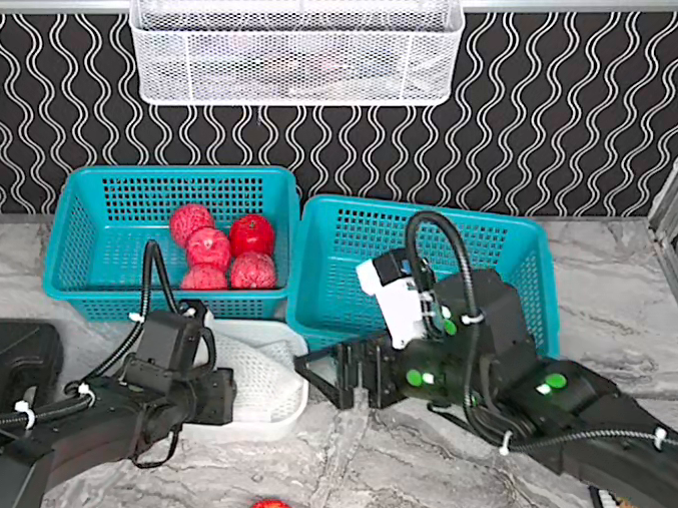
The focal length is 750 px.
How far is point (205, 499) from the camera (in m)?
0.930
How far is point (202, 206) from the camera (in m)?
1.177
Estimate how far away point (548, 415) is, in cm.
57.3
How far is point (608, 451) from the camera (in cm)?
54.1
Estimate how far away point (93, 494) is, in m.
0.932
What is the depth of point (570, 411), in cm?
57.7
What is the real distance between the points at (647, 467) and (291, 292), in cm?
54.6
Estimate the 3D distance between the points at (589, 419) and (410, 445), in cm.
42.5
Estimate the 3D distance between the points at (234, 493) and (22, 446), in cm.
46.3
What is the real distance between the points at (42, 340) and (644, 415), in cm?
73.5
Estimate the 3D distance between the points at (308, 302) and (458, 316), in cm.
48.6
